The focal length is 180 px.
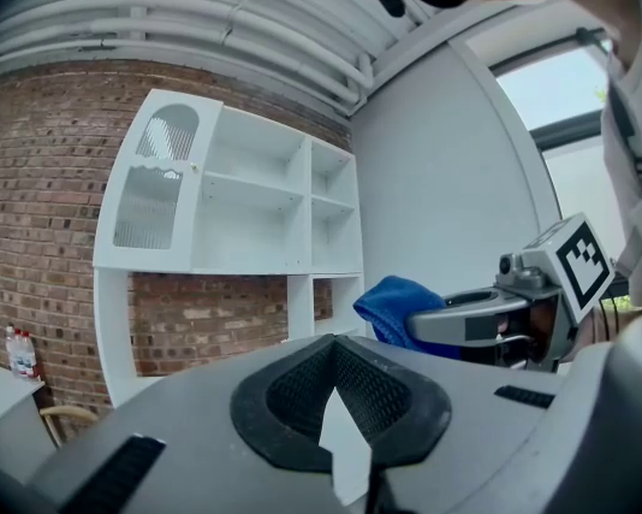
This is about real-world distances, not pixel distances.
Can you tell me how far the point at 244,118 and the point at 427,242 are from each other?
1.065 metres

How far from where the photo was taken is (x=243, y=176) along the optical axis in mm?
783

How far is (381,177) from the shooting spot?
114.1 cm

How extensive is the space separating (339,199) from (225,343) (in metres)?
0.924

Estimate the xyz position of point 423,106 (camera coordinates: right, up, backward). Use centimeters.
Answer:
(65.5, 96.7, -84.8)

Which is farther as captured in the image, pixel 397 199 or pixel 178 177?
pixel 397 199

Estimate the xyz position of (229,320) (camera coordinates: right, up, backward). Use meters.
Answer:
(-0.426, -0.297, -0.773)

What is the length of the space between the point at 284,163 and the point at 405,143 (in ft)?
2.570

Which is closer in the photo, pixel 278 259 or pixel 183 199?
pixel 183 199

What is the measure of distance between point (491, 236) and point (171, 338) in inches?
58.38

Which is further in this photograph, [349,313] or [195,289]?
[349,313]

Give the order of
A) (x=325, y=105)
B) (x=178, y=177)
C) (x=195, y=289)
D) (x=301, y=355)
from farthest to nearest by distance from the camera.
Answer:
(x=325, y=105), (x=195, y=289), (x=178, y=177), (x=301, y=355)

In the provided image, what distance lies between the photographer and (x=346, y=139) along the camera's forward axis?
134.8 cm

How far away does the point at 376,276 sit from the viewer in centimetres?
116.7

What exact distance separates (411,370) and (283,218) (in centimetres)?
87.8

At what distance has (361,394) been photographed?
80 mm

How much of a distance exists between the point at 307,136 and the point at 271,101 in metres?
0.620

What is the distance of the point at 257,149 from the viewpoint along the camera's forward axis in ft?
2.618

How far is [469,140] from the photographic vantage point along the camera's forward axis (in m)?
0.664

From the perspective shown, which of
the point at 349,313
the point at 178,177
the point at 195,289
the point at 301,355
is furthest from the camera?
the point at 349,313

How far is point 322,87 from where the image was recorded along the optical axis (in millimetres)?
932

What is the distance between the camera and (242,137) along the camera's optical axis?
701 millimetres

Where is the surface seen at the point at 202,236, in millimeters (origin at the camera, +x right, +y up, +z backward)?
(-487, 80, -672)
